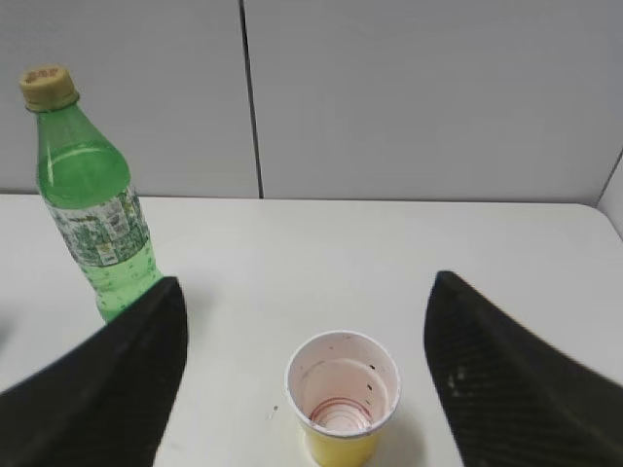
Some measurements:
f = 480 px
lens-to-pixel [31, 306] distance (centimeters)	44.9
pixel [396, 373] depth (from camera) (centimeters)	29.5
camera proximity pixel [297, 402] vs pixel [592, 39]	pixel [297, 402]
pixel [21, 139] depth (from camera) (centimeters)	53.1
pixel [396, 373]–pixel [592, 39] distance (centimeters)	34.3
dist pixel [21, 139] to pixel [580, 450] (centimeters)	60.1
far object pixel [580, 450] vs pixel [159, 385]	pixel [159, 385]
